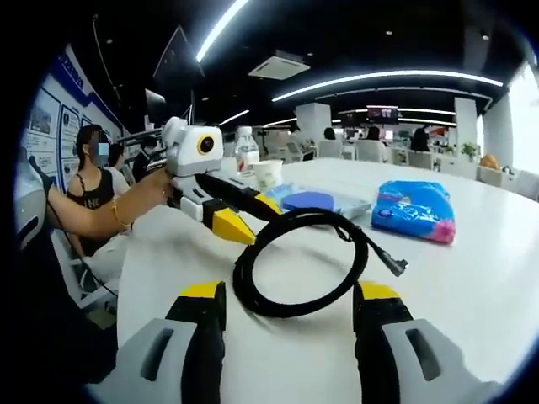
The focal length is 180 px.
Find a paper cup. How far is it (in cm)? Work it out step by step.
Location: (268, 172)
Edges: (267, 161), (271, 188)
Span in the image = sqrt((271 - 267)^2 + (188 - 161)^2) = 27 px
Actual span: about 6.2 cm
Depth = focal length * actual span / span in the image = 180 * 6.2 / 27 = 41.3 cm
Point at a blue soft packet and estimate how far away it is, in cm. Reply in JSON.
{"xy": [413, 208], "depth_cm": 21.2}
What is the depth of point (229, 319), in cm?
12.1
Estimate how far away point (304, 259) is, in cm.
19.8
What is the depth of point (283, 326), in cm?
11.5
